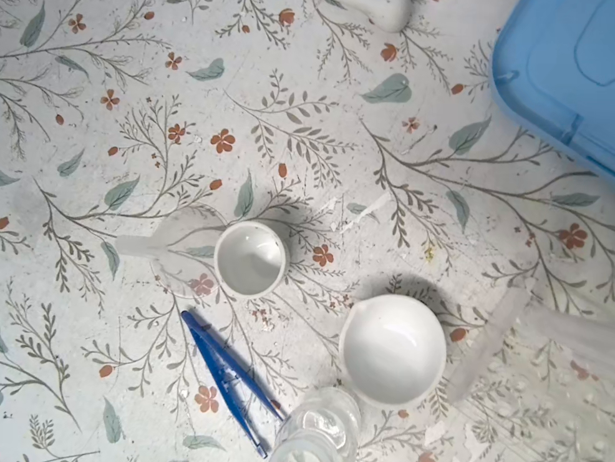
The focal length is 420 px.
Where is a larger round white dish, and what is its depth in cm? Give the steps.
Pixel: (392, 347)
Edge pixels: (339, 350), (446, 350)
Size in the image = 446 − 339 = 107 px
Actual size ≈ 6.5 cm
Distance from the camera = focal length × actual size / size in the image = 420 × 6.5 / 107 = 25.5 cm
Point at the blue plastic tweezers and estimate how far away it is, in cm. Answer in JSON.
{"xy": [219, 371], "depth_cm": 28.8}
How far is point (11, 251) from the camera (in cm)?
31.4
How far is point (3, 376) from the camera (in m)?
0.310
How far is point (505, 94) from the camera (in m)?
0.273
